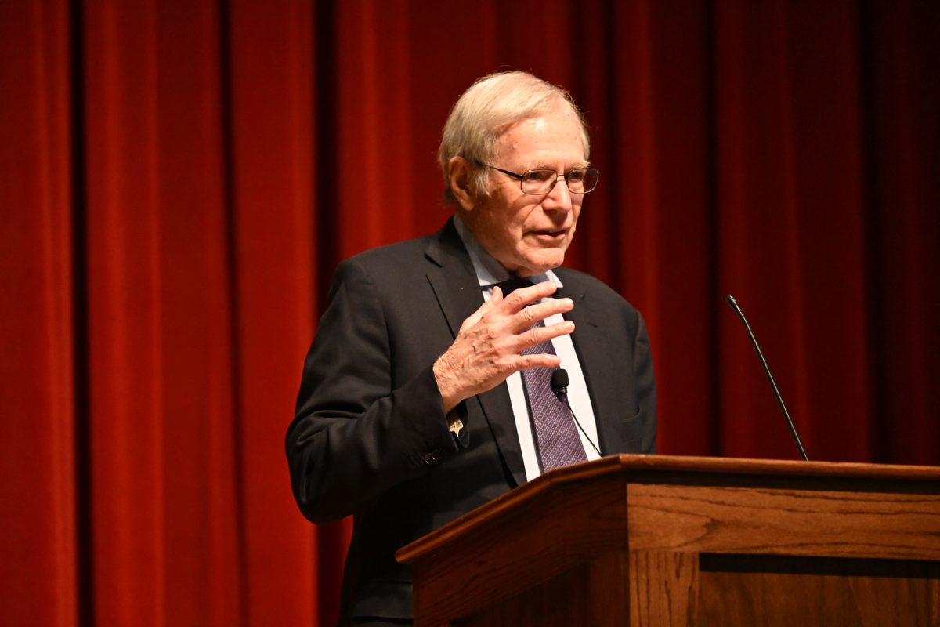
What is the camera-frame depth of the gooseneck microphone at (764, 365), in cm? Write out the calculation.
Edges: (729, 294), (808, 460)
Physical size across the view ~ 19.2 cm
Size in pixels = sqrt((808 - 729)**2 + (460 - 294)**2) = 184 px
Focal length ~ 4950 px
Distance from the camera = focal length * physical size / size in pixels = 4950 * 19.2 / 184 = 516.5 cm
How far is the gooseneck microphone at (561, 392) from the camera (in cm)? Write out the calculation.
Edges: (561, 368), (598, 455)
Physical size across the view ~ 10.1 cm
Size in pixels = sqrt((598 - 561)**2 + (455 - 368)**2) = 95 px
Distance from the camera = focal length * physical size / size in pixels = 4950 * 10.1 / 95 = 526.3 cm
